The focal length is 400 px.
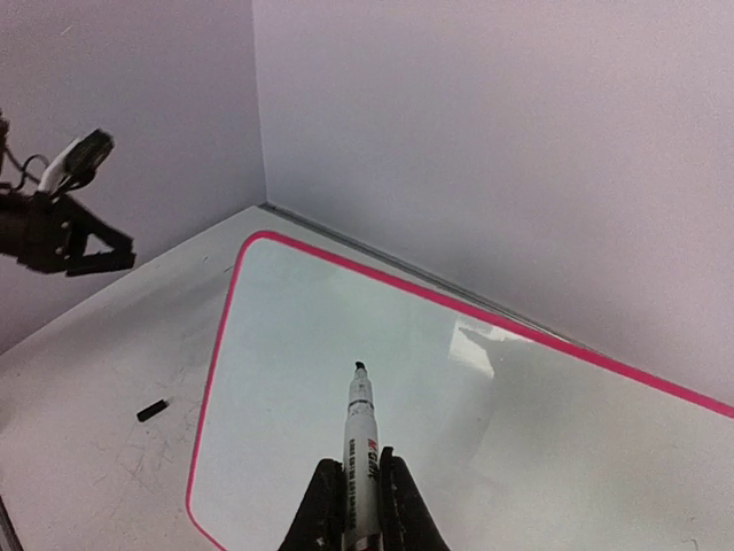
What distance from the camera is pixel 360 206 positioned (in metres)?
0.728

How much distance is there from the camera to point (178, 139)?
66.7cm

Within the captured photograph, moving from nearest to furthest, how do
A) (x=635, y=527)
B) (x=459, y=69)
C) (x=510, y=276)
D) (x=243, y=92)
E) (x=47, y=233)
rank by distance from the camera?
(x=635, y=527), (x=47, y=233), (x=459, y=69), (x=510, y=276), (x=243, y=92)

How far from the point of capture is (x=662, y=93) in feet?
1.079

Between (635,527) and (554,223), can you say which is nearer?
(635,527)

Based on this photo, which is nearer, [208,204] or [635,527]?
[635,527]

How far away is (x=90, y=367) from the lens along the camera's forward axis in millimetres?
488

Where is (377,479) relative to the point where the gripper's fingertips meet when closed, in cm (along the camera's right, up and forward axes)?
(0.2, 0.7, -1.5)

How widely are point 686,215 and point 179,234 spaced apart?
87.3 cm

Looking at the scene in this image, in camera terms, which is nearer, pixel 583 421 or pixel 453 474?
pixel 583 421

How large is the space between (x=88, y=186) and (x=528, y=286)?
750 mm

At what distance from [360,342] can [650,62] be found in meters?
0.444

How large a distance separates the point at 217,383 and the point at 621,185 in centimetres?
50.7

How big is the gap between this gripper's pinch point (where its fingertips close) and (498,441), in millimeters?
139

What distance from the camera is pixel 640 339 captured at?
49.0cm

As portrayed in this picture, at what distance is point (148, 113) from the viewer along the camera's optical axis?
1.947ft

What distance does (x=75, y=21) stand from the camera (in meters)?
0.408

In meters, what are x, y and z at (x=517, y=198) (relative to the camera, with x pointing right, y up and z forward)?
(0.226, 0.112, 0.526)

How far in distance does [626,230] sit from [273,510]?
517mm

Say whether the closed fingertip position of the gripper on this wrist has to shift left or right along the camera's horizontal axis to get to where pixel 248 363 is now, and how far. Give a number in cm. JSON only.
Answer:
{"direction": "left", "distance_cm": 8.6}

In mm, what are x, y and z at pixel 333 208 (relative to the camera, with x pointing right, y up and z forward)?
(-51, 136, 782)

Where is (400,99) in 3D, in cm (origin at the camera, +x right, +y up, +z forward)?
(6.4, 27.0, 56.2)

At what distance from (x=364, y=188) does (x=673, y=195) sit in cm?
50.5

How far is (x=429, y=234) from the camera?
661 mm

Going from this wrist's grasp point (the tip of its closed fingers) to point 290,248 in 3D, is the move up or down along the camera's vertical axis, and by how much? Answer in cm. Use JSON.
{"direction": "up", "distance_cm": 7.0}

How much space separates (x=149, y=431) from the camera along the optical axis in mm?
419

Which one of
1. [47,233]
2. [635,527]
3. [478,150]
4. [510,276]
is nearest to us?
[635,527]
